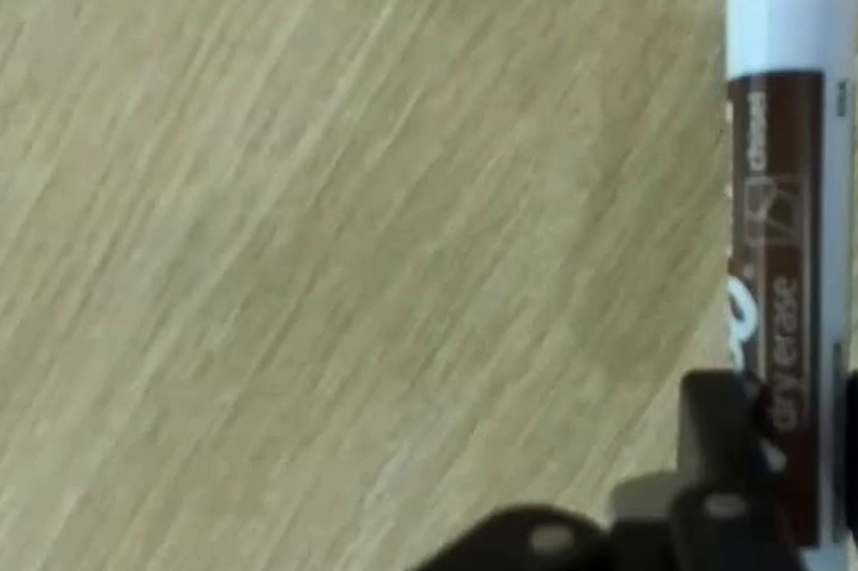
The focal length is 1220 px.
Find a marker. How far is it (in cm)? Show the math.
Pixel: (782, 218)
Opposite edges: (730, 277), (850, 277)
Span in pixels = 850 - 730 = 120 px
True span ≈ 1.6 cm
Distance from the camera = focal length * true span / span in pixels = 1220 * 1.6 / 120 = 16.3 cm
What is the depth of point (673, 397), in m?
0.198
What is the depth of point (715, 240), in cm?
18.9
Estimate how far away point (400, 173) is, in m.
0.187
